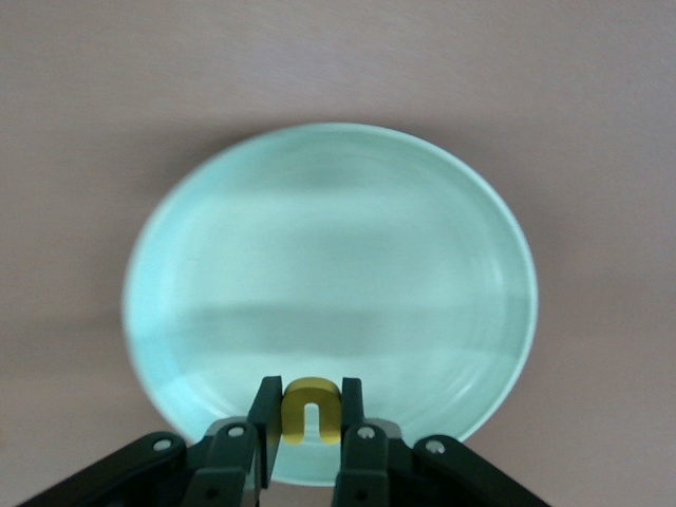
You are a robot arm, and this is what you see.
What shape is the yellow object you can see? An arch, like an upside-down U
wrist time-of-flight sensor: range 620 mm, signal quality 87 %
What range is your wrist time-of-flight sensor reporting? It is reporting a range of 620 mm.
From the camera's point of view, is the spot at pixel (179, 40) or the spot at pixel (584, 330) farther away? The spot at pixel (584, 330) is more distant.
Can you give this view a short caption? Gripper holding a yellow piece over a plate
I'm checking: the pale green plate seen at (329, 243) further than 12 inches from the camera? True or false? False.
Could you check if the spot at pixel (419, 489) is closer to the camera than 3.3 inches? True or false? False.
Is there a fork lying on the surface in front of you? No, there is no fork in view.
